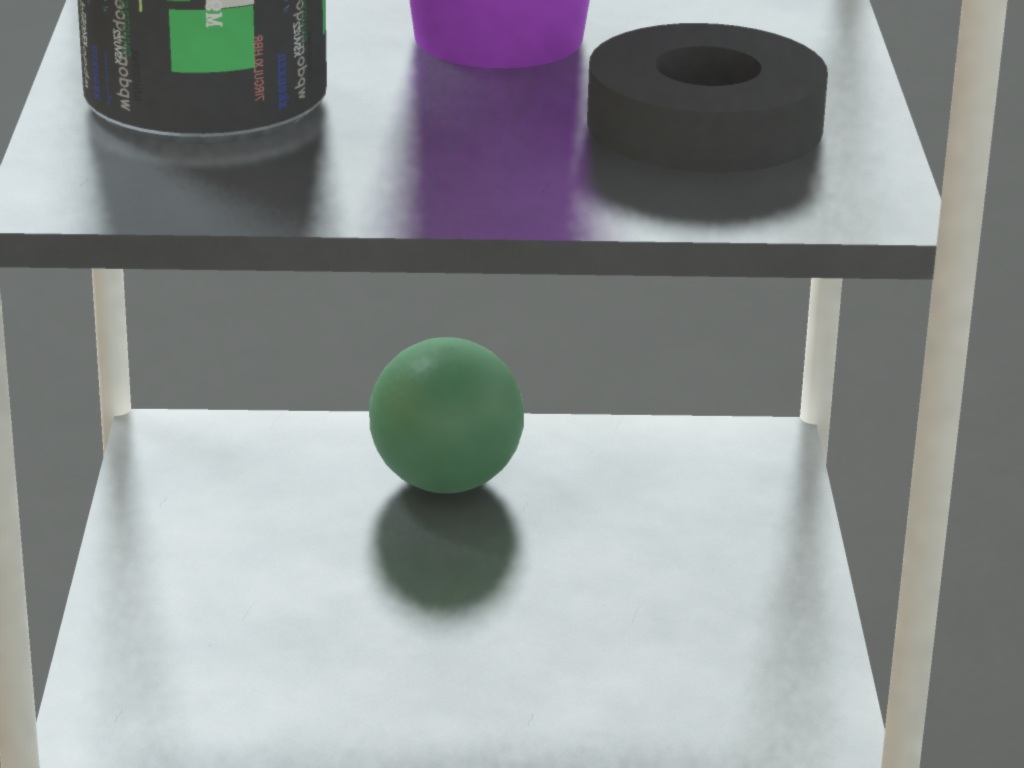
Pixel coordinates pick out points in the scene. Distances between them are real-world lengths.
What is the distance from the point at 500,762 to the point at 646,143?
20.1 centimetres

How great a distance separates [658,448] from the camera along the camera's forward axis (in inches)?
39.44

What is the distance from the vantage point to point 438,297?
60.92 inches

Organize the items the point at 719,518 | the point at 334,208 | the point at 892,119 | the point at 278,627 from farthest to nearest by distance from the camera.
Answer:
the point at 719,518 → the point at 278,627 → the point at 892,119 → the point at 334,208

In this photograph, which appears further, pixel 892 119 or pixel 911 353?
pixel 911 353

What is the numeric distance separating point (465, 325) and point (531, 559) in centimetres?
59.4

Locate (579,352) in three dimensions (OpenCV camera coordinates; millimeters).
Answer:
(38, -18, 1490)

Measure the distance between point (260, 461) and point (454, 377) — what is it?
94 millimetres

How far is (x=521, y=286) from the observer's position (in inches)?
61.50

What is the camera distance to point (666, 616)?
0.901 meters

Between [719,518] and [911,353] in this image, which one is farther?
[911,353]

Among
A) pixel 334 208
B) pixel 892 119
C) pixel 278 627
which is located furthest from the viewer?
pixel 278 627

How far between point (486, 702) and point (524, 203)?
0.188 meters

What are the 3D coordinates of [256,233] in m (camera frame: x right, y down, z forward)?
(-0.070, -0.041, 0.728)

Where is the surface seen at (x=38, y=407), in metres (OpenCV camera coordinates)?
(-0.255, 0.013, 1.423)

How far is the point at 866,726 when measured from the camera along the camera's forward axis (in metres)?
0.848

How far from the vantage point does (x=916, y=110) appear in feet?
5.940

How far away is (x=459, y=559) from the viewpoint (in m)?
0.931

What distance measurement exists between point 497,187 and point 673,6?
161 mm

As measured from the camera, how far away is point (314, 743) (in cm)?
83.4

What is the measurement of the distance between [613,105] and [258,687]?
229 mm

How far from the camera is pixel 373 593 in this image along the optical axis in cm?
91.0

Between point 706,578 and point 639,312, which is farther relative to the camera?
point 639,312
